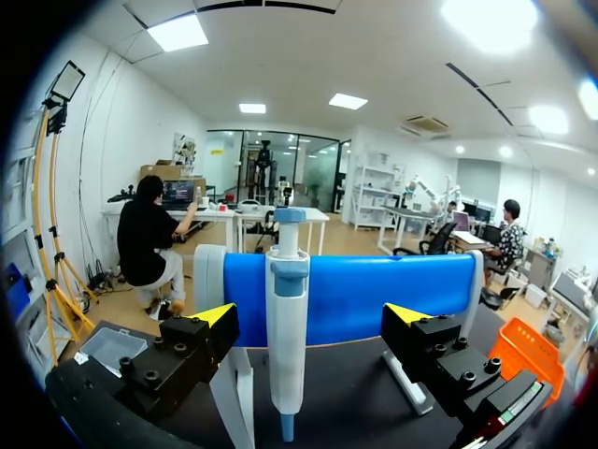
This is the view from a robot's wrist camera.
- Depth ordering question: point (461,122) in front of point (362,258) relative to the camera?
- no
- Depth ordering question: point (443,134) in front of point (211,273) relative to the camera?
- no
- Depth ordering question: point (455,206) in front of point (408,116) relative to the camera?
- yes
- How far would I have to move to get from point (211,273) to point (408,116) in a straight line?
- 4.22 meters
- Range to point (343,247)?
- 3.22 meters
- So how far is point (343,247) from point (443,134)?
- 3.40 meters
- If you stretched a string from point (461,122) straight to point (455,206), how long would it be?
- 1.64 meters
